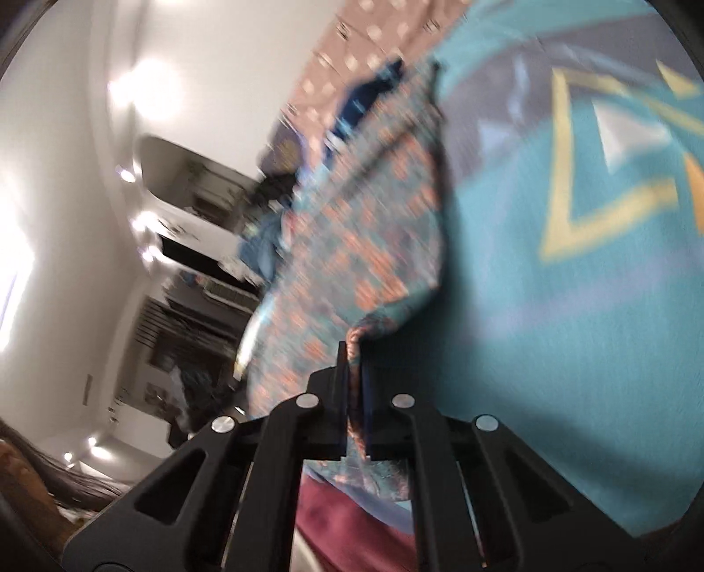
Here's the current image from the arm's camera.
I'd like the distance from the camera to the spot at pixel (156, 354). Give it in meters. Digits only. 4.39
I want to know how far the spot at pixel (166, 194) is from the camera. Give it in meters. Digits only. 3.24
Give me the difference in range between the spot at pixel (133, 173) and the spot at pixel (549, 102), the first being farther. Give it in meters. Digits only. 2.09
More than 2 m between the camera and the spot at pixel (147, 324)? yes
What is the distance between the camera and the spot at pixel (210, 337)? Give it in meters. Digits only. 4.83
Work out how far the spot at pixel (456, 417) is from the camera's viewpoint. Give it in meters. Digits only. 0.10
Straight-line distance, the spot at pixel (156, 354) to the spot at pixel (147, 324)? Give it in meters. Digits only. 0.66
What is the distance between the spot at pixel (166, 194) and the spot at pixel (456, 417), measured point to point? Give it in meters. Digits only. 4.46
